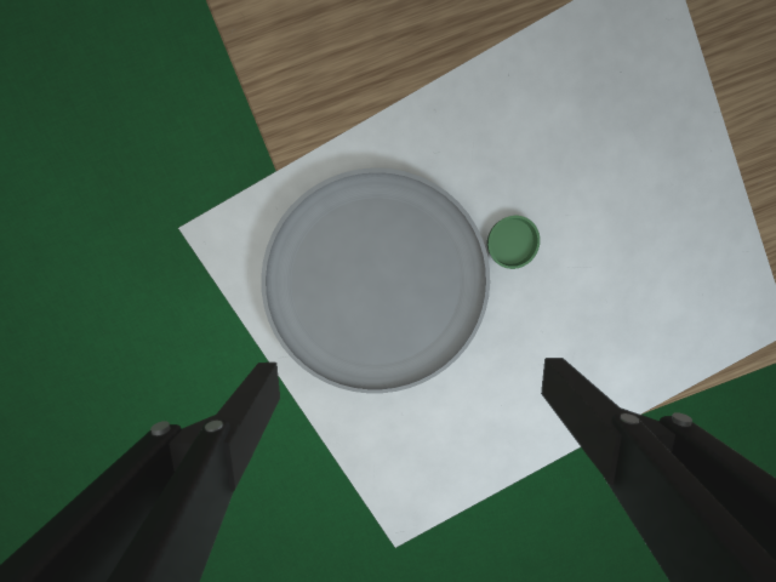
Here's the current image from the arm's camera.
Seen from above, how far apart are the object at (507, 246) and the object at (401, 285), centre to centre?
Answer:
Roughly 0.149 m
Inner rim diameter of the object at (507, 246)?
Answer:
Roughly 0.050 m
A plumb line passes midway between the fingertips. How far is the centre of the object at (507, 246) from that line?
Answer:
Roughly 0.148 m
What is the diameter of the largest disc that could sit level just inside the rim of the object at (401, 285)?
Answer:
Roughly 0.223 m
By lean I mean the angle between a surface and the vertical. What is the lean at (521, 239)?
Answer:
Roughly 90 degrees
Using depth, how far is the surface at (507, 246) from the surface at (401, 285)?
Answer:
Roughly 0.119 m
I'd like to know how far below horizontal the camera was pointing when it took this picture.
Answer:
Roughly 78 degrees
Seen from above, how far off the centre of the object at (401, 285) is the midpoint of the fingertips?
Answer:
Roughly 0.008 m
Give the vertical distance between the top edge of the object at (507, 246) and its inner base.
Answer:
Roughly 0.007 m
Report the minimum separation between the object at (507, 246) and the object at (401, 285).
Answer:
Roughly 0.008 m
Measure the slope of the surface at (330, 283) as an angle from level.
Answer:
Roughly 0 degrees
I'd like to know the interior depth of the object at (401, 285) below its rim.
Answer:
Roughly 0.014 m
